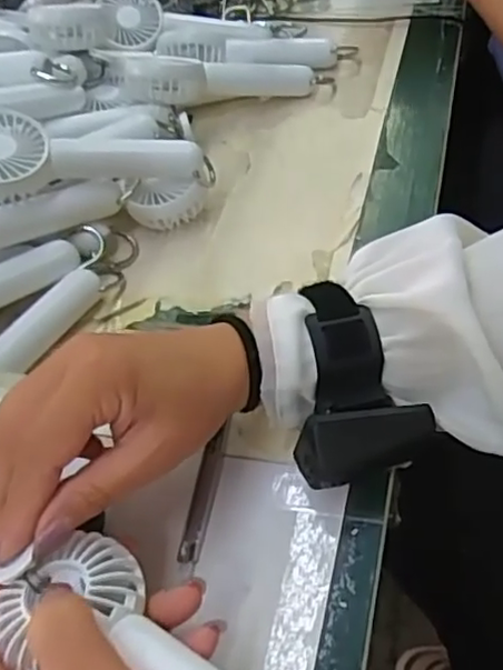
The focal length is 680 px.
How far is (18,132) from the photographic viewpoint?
45.0cm

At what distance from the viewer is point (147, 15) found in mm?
592

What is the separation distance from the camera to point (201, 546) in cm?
36.0

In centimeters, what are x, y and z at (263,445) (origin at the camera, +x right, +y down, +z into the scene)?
(0.8, 6.0, 38.3)

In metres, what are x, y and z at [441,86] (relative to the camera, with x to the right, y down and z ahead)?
(0.158, -0.208, 0.542)

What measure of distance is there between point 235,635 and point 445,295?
18.8 cm

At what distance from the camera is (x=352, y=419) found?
336mm

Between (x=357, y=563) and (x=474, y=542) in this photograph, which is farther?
(x=474, y=542)

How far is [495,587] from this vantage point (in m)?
0.671

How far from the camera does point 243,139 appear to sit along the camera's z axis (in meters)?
0.543

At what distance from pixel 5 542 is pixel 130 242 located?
0.249 metres

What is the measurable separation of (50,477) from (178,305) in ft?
0.601

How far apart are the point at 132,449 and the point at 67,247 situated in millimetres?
199

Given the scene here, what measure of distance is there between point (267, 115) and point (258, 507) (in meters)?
0.325

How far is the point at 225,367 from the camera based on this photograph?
32.6 centimetres

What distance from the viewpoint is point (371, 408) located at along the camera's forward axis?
344 millimetres

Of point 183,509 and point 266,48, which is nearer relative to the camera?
point 183,509

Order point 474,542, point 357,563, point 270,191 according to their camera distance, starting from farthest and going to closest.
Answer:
1. point 474,542
2. point 270,191
3. point 357,563

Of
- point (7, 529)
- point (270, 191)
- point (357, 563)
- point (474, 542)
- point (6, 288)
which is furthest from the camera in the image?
point (474, 542)

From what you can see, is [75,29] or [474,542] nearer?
[75,29]

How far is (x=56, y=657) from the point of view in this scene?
25.7cm

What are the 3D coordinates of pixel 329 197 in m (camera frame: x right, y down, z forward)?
(0.057, -0.100, 0.488)

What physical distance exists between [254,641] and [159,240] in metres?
0.269
